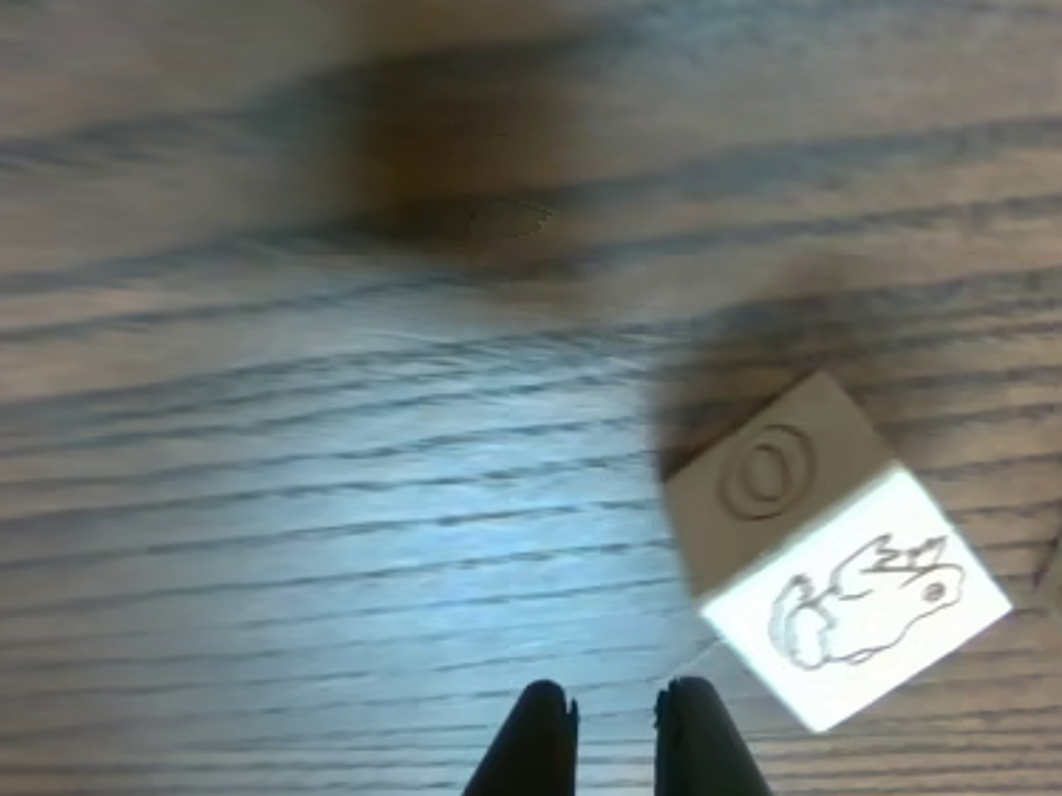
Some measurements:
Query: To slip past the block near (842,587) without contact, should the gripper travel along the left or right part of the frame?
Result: left
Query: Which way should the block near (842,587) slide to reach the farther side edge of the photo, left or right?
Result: left
